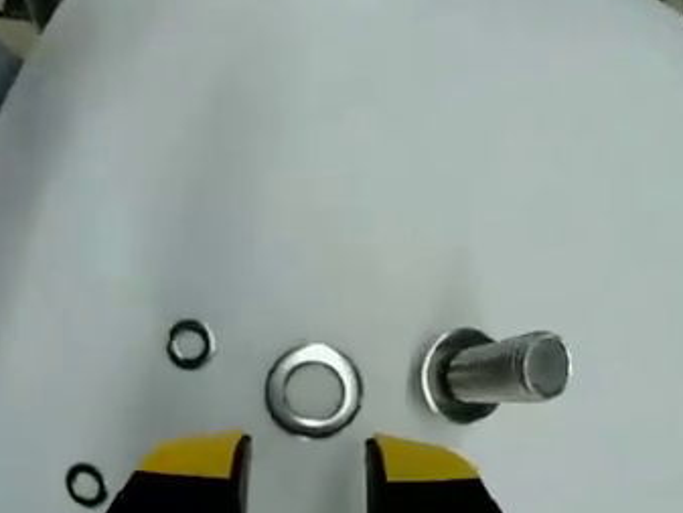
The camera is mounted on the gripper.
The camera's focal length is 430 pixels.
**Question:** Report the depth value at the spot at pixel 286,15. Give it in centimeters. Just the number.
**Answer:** 21.0

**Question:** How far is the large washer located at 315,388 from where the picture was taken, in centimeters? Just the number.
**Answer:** 15.4

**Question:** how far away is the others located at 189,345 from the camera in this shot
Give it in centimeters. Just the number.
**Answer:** 15.2

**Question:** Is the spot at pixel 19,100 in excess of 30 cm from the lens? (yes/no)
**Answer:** No.

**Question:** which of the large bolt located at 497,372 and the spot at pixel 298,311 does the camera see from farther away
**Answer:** spot at pixel 298,311

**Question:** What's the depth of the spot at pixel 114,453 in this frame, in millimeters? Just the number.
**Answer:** 134

